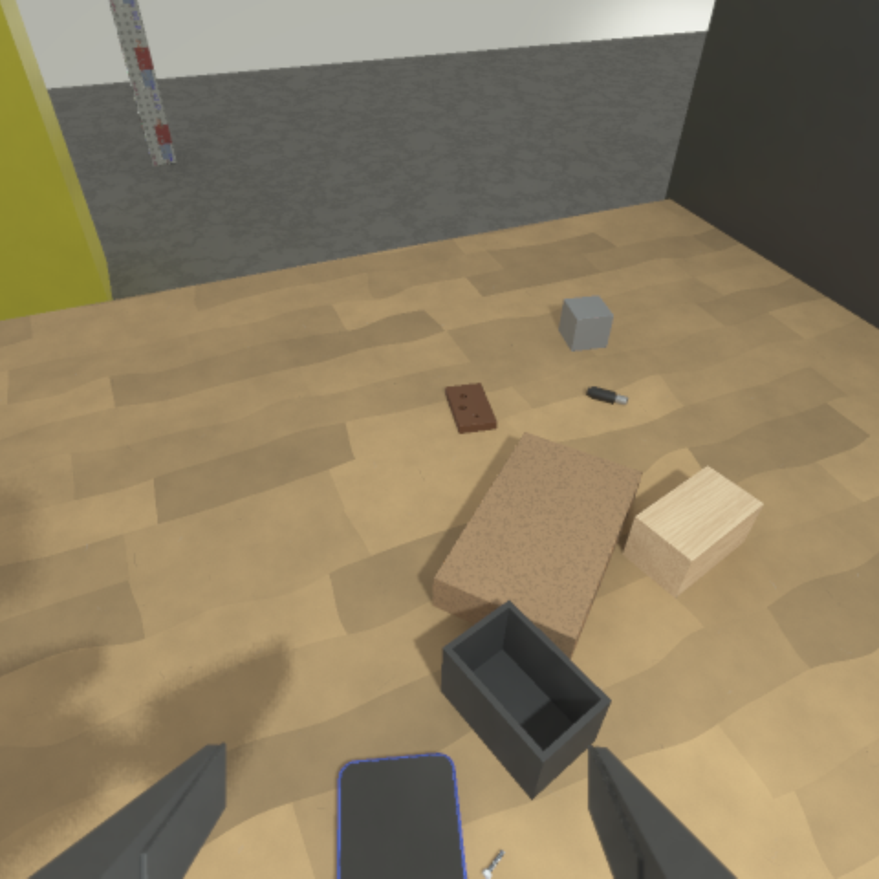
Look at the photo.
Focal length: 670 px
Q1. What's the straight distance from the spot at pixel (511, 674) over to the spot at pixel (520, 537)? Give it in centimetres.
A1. 10.6

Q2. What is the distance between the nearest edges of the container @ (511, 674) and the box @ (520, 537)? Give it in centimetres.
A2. 0.5

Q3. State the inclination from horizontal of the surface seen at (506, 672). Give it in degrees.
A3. 1

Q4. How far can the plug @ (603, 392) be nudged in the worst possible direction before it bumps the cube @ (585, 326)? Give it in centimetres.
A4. 7.9

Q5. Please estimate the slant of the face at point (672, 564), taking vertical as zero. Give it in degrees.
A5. 0

